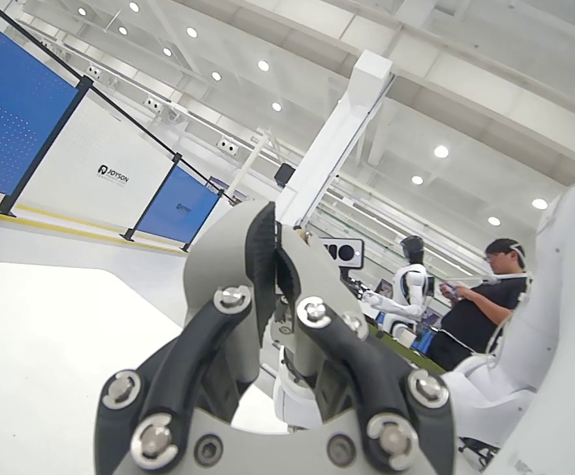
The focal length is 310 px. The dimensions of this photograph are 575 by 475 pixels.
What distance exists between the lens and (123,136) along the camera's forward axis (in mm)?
2788

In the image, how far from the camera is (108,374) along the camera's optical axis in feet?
1.441

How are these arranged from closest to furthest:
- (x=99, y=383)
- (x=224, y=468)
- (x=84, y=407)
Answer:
(x=224, y=468), (x=84, y=407), (x=99, y=383)

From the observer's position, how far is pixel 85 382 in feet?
1.312

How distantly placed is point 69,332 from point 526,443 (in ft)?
1.865

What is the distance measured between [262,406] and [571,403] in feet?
1.681

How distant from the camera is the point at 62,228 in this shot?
2.564m

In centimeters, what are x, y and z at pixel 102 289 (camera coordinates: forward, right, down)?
(66.2, -39.9, 11.1)

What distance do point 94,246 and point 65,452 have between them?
9.271 feet

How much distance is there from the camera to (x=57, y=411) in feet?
1.093

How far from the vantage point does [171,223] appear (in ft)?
13.998

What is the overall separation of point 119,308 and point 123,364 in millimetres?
179

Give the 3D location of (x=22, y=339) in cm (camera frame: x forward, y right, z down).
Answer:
(39.6, -35.1, 13.5)

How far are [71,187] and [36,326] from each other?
2687 mm

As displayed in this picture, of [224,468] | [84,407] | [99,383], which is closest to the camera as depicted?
[224,468]

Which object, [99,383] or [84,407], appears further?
[99,383]

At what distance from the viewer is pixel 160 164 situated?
11.253 feet

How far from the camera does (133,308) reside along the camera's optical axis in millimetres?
671

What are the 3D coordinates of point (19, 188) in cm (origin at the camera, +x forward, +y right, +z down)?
(219.0, -197.5, -35.9)

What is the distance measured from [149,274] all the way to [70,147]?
1.260 m

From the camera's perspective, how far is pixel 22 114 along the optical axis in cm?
193.6
